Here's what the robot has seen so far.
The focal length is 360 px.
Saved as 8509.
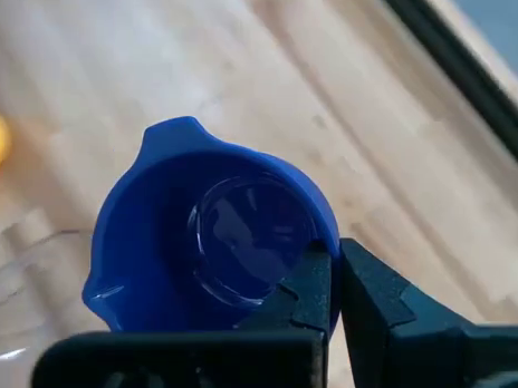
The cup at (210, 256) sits 0.151 m from the camera.
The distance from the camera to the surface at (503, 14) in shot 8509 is 1.062 m.
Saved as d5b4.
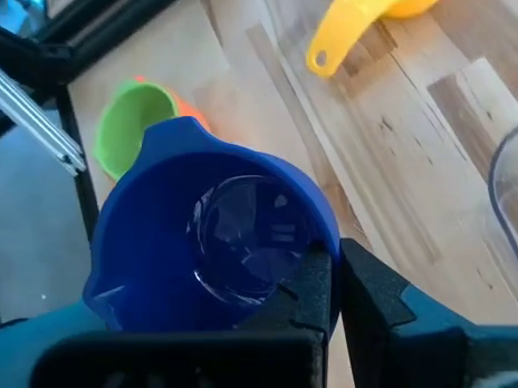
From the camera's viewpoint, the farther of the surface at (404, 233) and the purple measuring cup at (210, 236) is the surface at (404, 233).
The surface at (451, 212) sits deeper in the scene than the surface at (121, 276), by 0.107 m.
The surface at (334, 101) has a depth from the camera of 0.284 m.
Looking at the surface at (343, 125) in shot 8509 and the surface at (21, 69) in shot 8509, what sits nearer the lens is the surface at (343, 125) in shot 8509.
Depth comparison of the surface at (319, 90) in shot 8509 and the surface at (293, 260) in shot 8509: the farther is the surface at (319, 90) in shot 8509.
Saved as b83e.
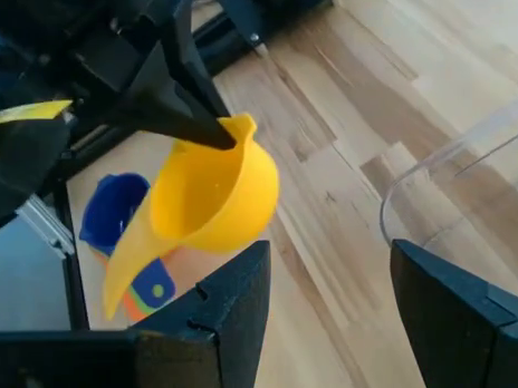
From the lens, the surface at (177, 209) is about 0.212 m away.
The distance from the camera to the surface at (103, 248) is 0.339 m.
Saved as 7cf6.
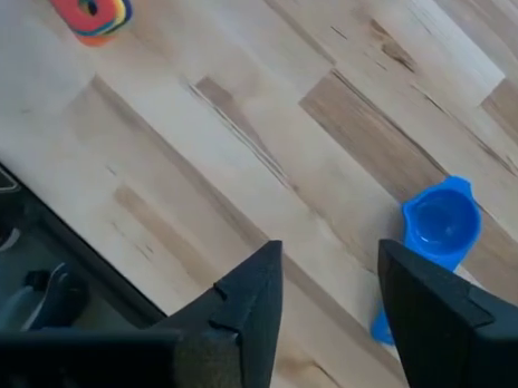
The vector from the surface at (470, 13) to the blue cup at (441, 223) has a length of 0.165 m.
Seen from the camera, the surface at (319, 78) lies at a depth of 0.270 m.
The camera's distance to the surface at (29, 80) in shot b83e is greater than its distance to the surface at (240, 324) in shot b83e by 0.071 m.
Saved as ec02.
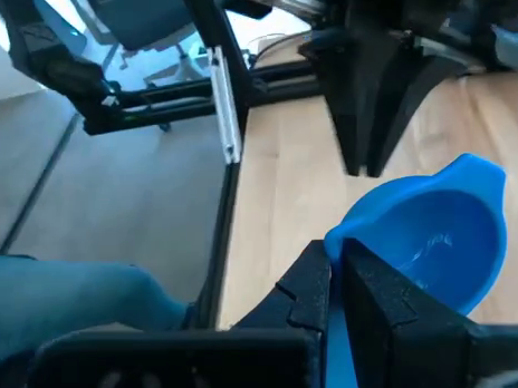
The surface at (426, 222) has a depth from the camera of 0.116 m.
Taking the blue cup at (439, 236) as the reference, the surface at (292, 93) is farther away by 0.417 m.
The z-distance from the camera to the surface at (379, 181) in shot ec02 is 0.412 m.
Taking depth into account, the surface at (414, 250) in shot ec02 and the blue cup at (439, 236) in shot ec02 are 0.010 m apart.
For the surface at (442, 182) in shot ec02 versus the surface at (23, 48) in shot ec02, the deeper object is the surface at (23, 48) in shot ec02.
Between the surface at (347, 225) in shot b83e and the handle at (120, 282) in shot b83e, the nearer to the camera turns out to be the handle at (120, 282) in shot b83e.
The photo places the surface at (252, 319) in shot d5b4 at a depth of 0.062 m.
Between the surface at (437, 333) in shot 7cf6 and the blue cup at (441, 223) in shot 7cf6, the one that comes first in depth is the surface at (437, 333) in shot 7cf6.
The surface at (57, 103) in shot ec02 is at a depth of 2.525 m.
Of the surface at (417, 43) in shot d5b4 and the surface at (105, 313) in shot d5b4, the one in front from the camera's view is the surface at (105, 313) in shot d5b4.
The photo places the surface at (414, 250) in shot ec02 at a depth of 0.120 m.
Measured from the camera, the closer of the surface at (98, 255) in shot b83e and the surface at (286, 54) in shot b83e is the surface at (98, 255) in shot b83e.
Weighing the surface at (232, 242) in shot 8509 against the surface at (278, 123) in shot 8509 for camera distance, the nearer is the surface at (232, 242) in shot 8509.
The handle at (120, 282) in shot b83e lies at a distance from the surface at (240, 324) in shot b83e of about 0.173 m.
